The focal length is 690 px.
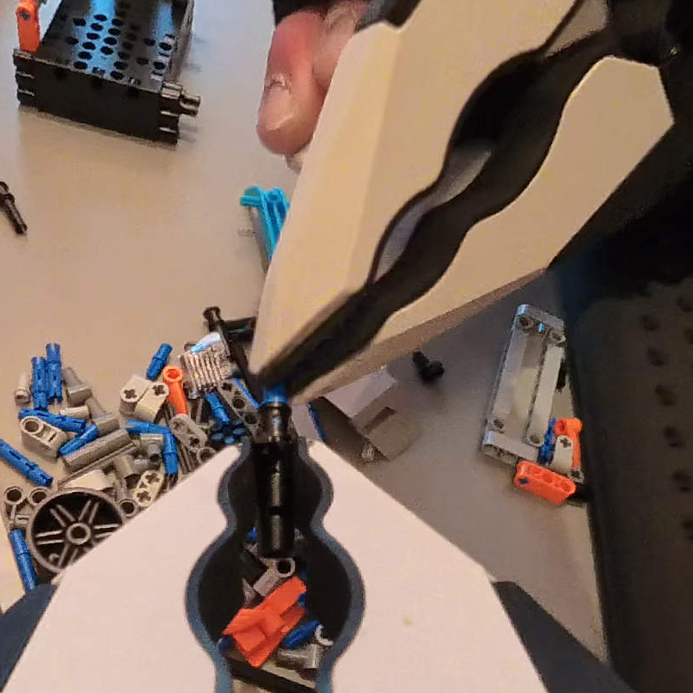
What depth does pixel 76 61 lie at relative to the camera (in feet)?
1.11

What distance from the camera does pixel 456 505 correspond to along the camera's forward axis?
0.27 metres

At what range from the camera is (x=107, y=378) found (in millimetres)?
260

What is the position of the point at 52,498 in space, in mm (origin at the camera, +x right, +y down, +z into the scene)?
(-90, 47, 199)

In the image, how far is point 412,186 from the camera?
0.471 feet

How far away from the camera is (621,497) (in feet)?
0.90

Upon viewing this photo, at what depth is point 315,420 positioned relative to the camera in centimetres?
26.8

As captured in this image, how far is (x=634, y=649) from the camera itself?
0.771ft

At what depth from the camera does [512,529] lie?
267 mm

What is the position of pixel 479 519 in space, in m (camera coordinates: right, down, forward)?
(0.052, 0.069, 0.266)

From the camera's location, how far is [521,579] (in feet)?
0.83
